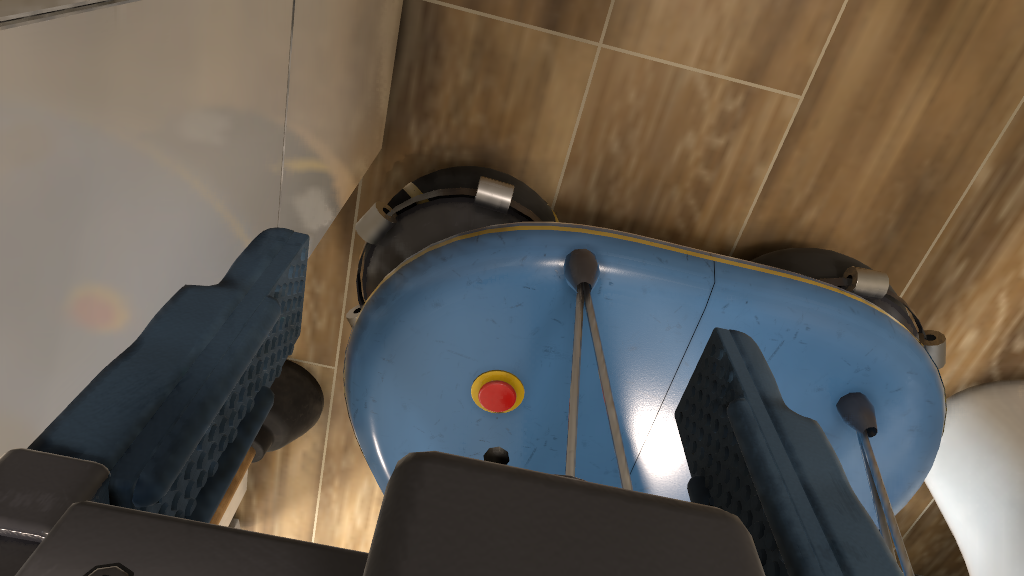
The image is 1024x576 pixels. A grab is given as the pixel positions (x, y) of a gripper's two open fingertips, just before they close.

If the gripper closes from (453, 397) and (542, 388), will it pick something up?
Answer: Yes

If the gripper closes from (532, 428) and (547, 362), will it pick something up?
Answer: No

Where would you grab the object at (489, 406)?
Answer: [[466, 389], [530, 394]]

